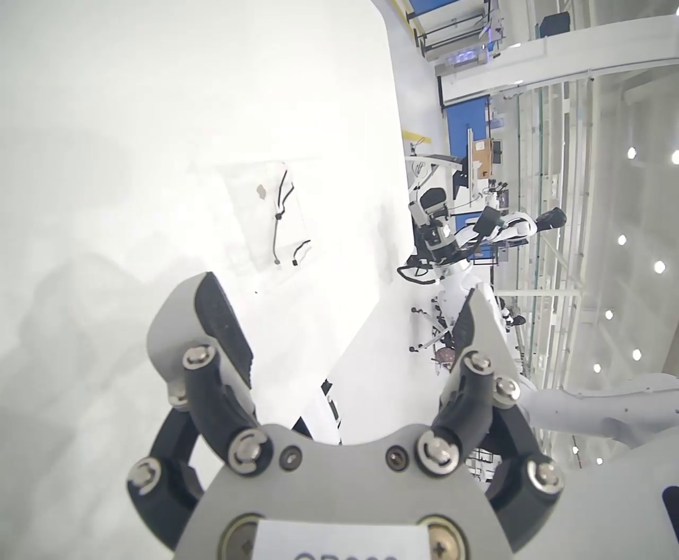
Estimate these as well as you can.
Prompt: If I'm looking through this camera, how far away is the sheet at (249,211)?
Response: 0.234 meters.

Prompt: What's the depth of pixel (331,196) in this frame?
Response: 0.362 meters.

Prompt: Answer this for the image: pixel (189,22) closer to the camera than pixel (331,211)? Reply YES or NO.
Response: YES.

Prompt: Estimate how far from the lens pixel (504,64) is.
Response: 4.096 meters.

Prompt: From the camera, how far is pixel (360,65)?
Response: 0.454 meters.

